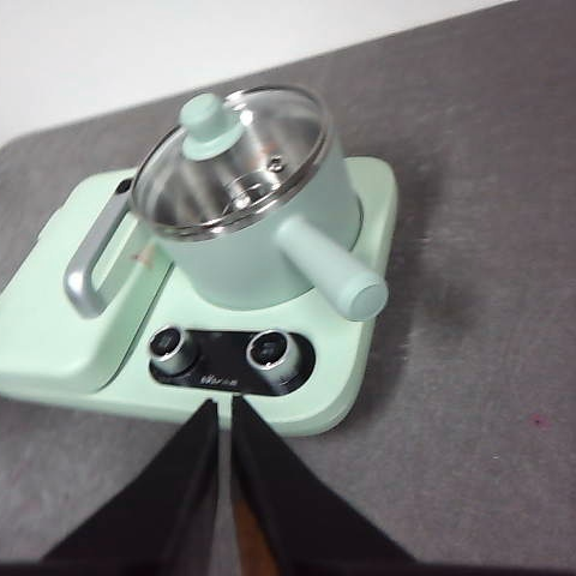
Is the lid within 10mm of the gripper's line of approach?
(a) No
(b) Yes
=> (a) No
How far in front of the tool tip does the green knob sit along the gripper's pointing direction, ignoring sideways offset?
(a) 548mm
(b) 277mm
(c) 1082mm
(d) 140mm
=> (b) 277mm
Along the approach axis only, how far from the fingertips to the lid?
(a) 278mm
(b) 436mm
=> (a) 278mm
Vertical misalignment, gripper frame, to the green knob: how much and which way?
(a) 40mm down
(b) 40mm up
=> (b) 40mm up
how much left or right till im lined up with the green knob
Measure in millimetres.
=> 6mm to the left.
